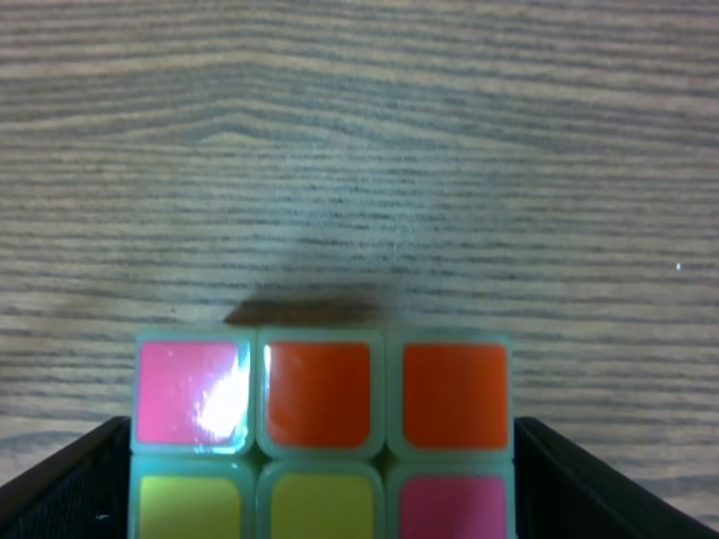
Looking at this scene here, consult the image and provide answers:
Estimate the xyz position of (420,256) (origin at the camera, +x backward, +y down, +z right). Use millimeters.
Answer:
(-130, -3, 15)

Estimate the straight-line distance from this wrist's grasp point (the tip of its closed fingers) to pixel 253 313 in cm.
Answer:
4.3

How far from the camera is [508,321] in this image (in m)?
0.13

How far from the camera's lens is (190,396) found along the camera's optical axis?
69mm

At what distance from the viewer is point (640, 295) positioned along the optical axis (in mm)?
132

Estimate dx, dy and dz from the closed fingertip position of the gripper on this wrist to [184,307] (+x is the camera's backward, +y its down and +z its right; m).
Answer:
(-0.030, -0.024, -0.037)

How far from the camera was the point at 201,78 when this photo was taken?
0.429ft

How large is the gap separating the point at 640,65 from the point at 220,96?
11.5 cm

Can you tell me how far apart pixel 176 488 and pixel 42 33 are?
13.3 centimetres

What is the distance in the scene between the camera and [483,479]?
0.07 m

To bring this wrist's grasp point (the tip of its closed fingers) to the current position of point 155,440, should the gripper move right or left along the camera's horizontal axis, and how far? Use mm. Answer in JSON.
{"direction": "left", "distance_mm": 21}

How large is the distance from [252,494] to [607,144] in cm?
12.4

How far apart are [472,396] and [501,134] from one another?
86 millimetres

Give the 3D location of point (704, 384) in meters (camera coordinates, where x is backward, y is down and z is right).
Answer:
(-0.131, 0.029, 0.087)

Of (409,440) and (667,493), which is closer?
(409,440)

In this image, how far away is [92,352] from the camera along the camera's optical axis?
122 millimetres

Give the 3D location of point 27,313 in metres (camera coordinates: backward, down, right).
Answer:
(-0.122, 0.012, -0.089)

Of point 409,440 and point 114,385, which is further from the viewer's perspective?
point 114,385

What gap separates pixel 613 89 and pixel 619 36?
1.5 centimetres

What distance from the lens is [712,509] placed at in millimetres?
128

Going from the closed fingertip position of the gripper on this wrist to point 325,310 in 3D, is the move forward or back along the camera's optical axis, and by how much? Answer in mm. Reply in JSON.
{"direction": "forward", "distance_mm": 33}

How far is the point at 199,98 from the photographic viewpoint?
13.0 cm

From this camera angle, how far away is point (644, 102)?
0.450 feet

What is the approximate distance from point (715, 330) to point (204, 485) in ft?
0.43

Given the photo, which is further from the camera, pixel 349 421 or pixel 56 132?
pixel 56 132
